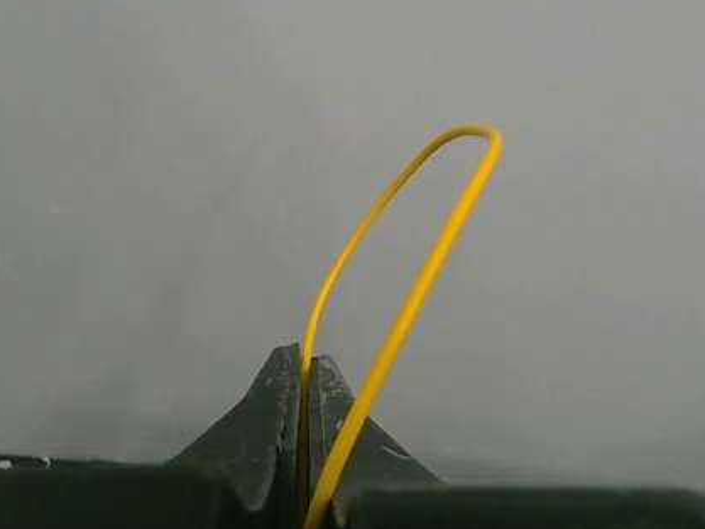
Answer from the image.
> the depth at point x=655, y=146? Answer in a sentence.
Point x=655, y=146 has a depth from the camera of 27.3 cm.
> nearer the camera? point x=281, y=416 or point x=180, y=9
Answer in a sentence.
Of point x=281, y=416 and point x=180, y=9, the lower depth value goes to point x=281, y=416.
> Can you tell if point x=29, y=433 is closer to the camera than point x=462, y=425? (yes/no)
yes
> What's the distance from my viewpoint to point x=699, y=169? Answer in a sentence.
Along the camera's viewing axis, point x=699, y=169 is 28.5 cm out.
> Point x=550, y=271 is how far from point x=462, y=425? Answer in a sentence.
As the crow flies, point x=462, y=425 to point x=550, y=271 is 12.0 cm.
